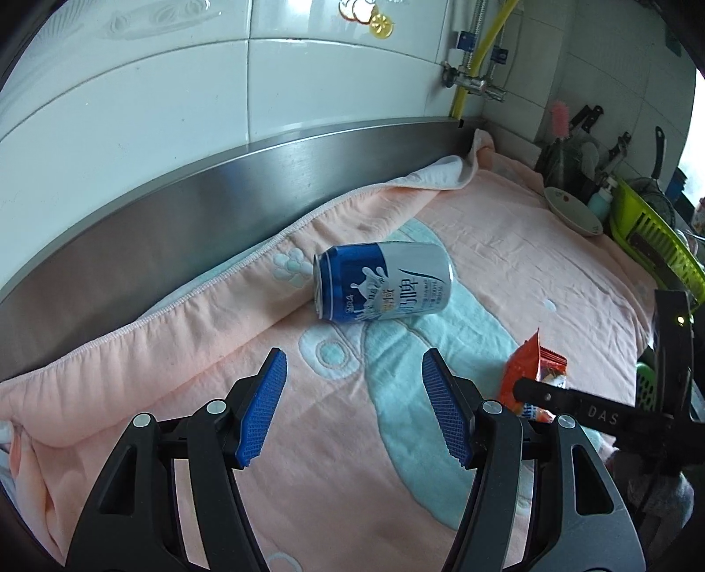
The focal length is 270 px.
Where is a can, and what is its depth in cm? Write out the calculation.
Location: (373, 280)
Edge pixels: (314, 285), (453, 275)
Size in the image = √((453 - 314)² + (285 - 275)²) = 139 px
Real size ≈ 11.1 cm
Distance from the camera = focal length × real size / size in the image = 270 × 11.1 / 139 = 21.6 cm
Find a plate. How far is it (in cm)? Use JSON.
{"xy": [569, 209], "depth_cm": 49.4}
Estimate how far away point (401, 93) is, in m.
0.323
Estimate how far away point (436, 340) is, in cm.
23.5
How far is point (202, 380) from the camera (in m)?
0.179
